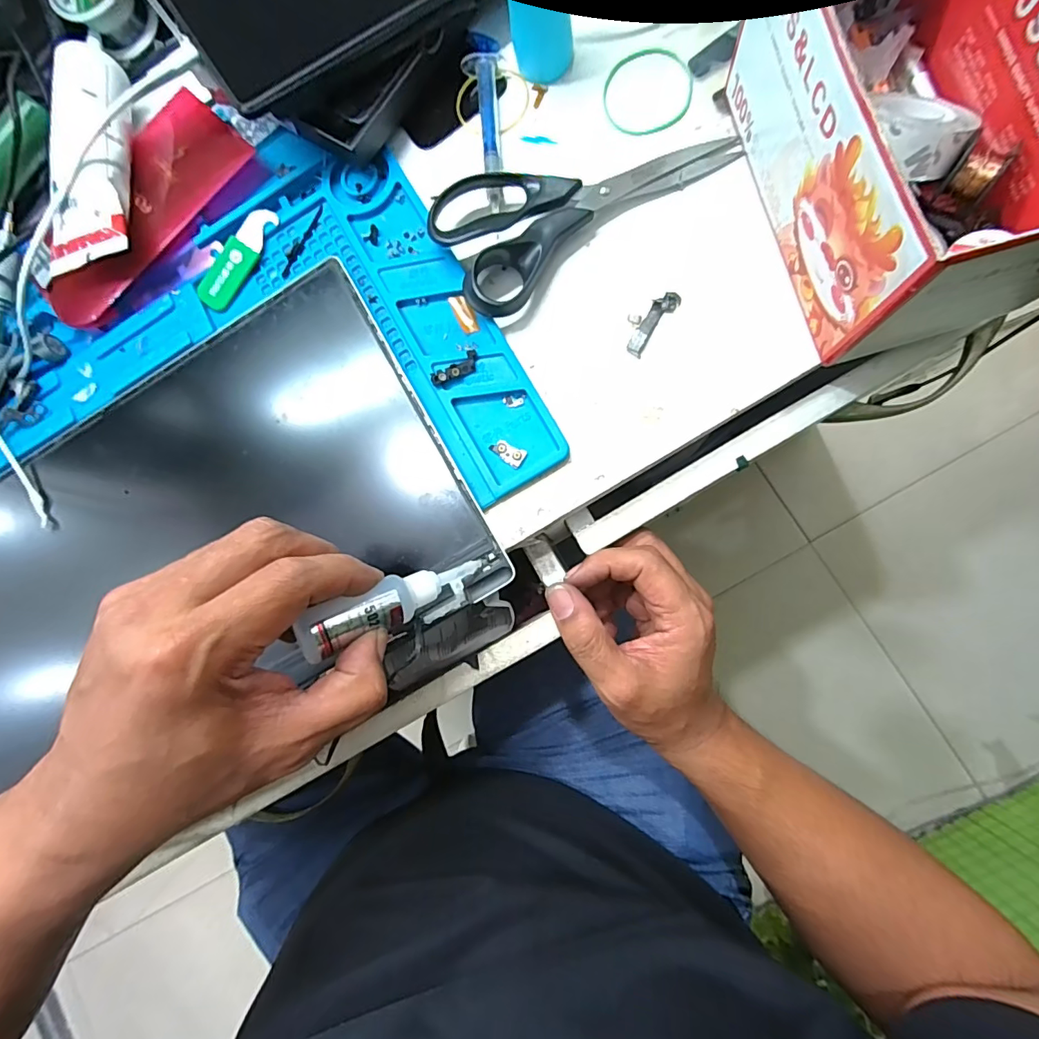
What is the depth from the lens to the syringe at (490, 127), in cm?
30.0
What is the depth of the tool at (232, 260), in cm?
31.5
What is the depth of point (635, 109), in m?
0.289
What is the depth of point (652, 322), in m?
0.275
